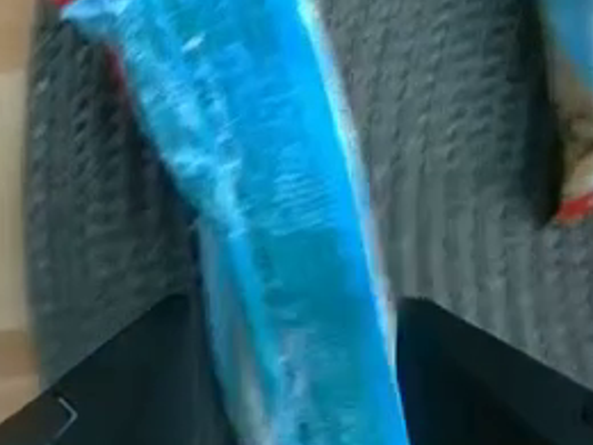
Question: Estimate how far from the lens the light blue bar at <258, 238> is.
1. 4.3 inches 2. 2.1 inches
Answer: 1.

Question: Tell me the distance from the camera to the spot at pixel <265, 227>.
1. 4.3 inches 2. 2.7 inches
Answer: 1.

Question: What's the z-distance of the spot at pixel <391, 439> from the camera?
1. 10.4 inches 2. 7.1 inches 3. 4.8 inches 4. 15.4 inches
Answer: 3.

Question: Is the spot at pixel <151, 318> farther from the camera than the spot at pixel <14, 112>, or is it the other way around?
1. the spot at pixel <151, 318> 2. the spot at pixel <14, 112>
Answer: 2.

